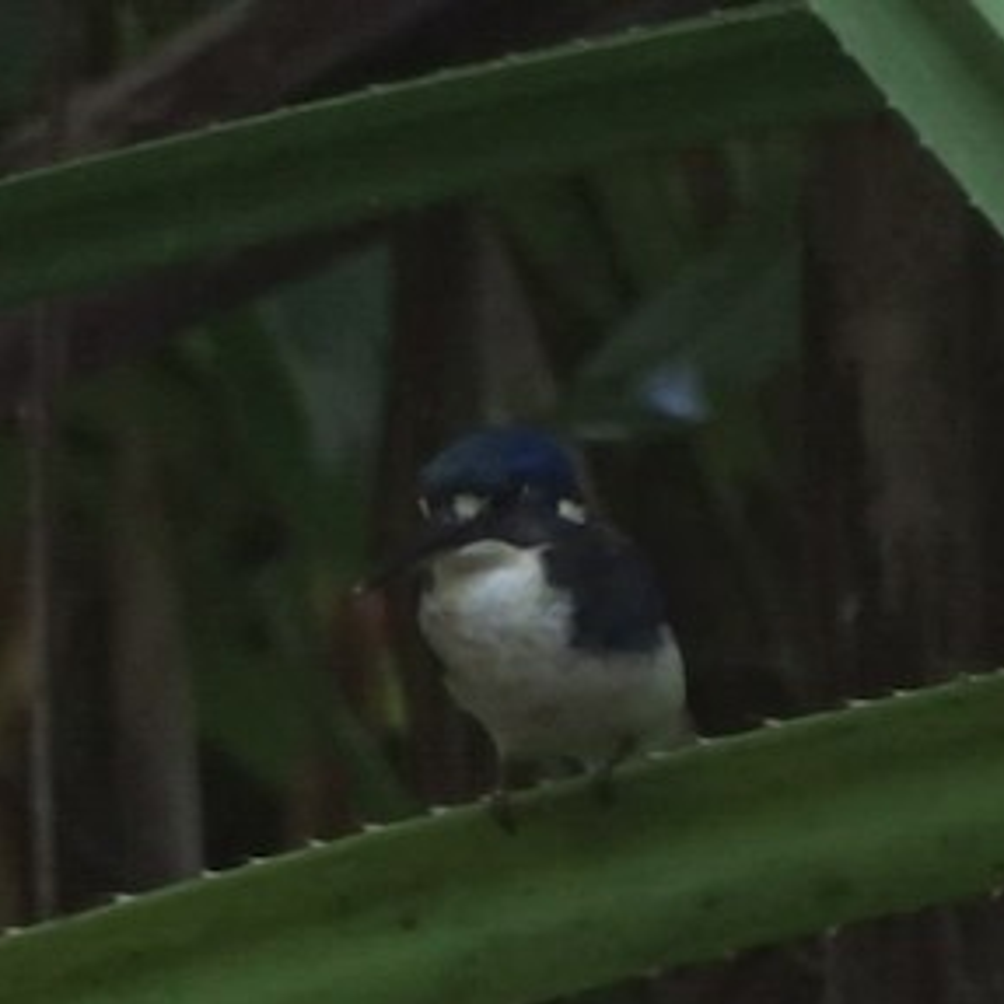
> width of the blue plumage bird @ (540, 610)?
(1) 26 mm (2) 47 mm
(2) 47 mm
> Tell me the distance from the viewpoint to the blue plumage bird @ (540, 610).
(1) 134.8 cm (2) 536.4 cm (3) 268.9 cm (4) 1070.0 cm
(1) 134.8 cm
